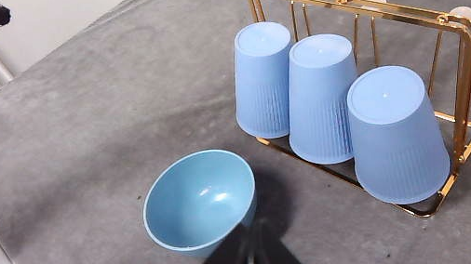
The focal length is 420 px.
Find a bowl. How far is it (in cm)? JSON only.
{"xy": [202, 195], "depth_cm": 47.1}
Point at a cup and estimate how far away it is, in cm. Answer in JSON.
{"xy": [401, 155], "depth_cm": 32.3}
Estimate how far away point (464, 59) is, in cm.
32.4
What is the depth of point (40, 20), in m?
1.461
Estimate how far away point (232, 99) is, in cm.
59.7
